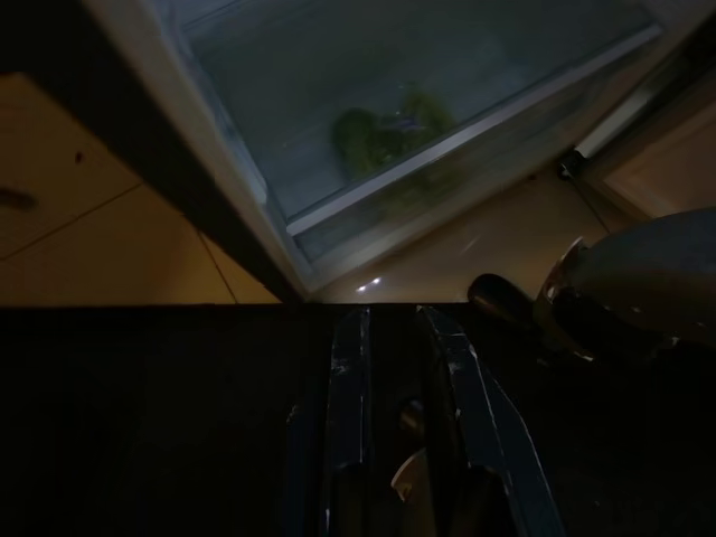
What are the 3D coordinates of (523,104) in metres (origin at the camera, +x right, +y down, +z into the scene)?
(0.155, -0.156, 0.410)

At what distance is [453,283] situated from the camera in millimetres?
680

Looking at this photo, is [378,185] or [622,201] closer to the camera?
[378,185]

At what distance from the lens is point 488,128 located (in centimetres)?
40.8

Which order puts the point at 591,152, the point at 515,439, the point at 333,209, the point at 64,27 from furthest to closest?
the point at 591,152
the point at 333,209
the point at 64,27
the point at 515,439

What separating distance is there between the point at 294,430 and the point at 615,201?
72.2cm

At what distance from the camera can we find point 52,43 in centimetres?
9.7

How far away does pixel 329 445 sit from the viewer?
66 mm

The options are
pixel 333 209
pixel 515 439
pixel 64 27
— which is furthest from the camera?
pixel 333 209

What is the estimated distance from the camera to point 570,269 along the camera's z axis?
335 mm

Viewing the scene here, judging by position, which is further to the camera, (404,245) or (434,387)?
(404,245)

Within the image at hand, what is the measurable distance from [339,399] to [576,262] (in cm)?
30.6

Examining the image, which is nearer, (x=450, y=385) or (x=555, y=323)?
(x=450, y=385)

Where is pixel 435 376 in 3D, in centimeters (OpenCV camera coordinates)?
(1.4, 1.9, 8.0)

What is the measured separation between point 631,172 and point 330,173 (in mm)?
416

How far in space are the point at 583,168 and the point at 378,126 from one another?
359 mm

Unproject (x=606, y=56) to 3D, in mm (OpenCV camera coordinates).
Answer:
(239, -206, 417)

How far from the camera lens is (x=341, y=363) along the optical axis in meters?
0.080

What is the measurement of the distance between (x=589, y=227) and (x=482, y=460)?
73.4 centimetres

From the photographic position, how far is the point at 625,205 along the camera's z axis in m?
0.652

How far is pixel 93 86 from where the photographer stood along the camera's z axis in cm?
11.5

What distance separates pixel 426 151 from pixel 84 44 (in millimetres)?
332

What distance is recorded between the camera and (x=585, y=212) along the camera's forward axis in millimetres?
706
